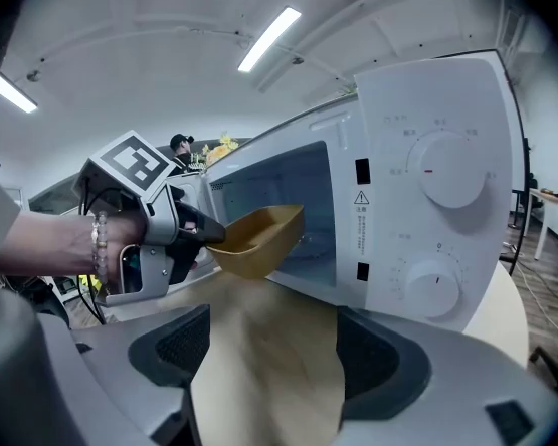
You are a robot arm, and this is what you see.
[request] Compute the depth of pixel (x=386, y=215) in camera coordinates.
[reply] roughly 9.5 centimetres
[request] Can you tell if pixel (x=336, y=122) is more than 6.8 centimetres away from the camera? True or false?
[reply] true
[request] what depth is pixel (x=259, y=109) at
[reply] roughly 305.7 centimetres
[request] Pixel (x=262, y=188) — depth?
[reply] roughly 46.8 centimetres
